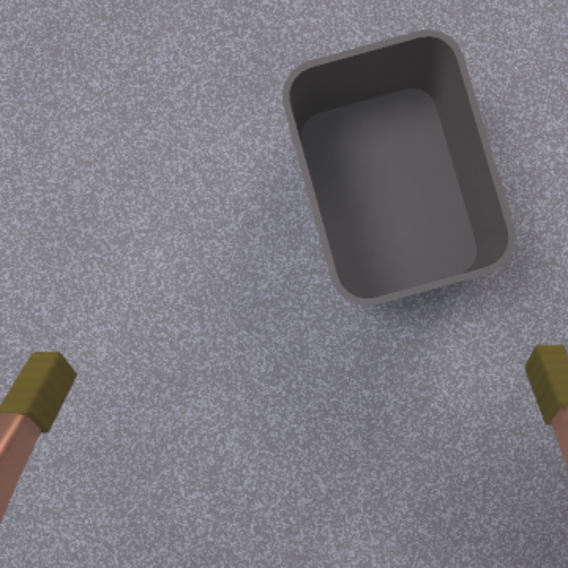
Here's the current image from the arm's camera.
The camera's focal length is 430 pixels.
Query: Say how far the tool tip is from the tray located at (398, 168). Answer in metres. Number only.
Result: 0.132
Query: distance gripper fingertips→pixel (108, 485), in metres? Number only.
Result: 0.164
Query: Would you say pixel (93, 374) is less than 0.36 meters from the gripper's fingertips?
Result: yes
